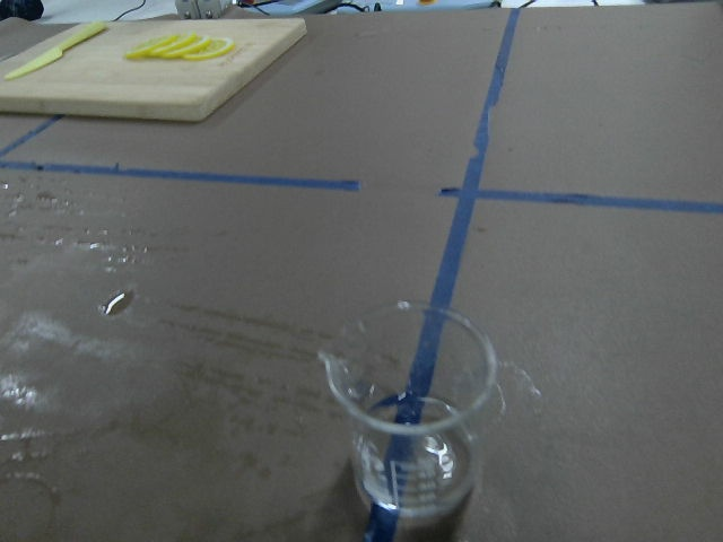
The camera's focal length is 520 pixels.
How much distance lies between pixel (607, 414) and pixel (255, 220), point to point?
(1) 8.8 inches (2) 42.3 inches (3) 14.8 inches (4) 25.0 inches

(1)

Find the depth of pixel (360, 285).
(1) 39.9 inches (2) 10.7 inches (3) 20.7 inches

(2)

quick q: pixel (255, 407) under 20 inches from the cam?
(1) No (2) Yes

(2)

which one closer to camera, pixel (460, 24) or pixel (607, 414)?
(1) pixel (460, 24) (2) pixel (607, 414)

(2)

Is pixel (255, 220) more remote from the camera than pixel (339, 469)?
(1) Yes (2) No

(1)

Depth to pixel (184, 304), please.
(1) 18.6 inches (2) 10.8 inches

(2)

